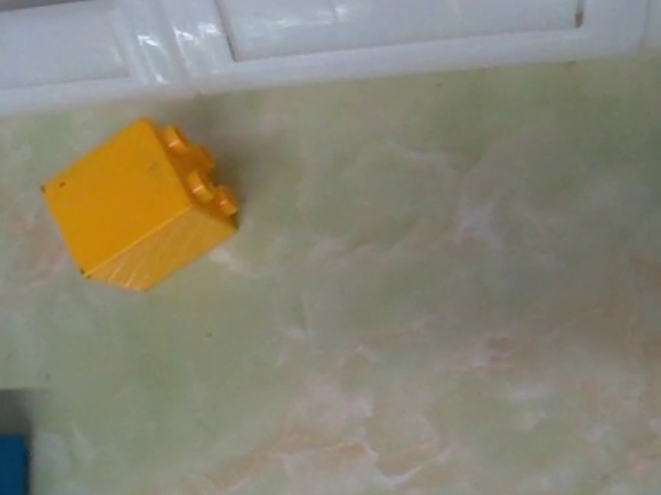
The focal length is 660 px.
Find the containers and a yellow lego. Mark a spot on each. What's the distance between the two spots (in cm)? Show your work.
Containers: at (385, 4), depth ≈ 16.2 cm
Yellow lego: at (136, 202), depth ≈ 18.2 cm
Difference in the image plane ≈ 8.3 cm
Depth difference = 18.2 − 16.2 = 2.0 cm
Straight-line distance = √(difference in the image plane² + depth difference²) = √(8.3² + 2.0²) = 8.5 cm
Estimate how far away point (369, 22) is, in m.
0.165
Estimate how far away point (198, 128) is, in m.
0.215
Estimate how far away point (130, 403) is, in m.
0.212
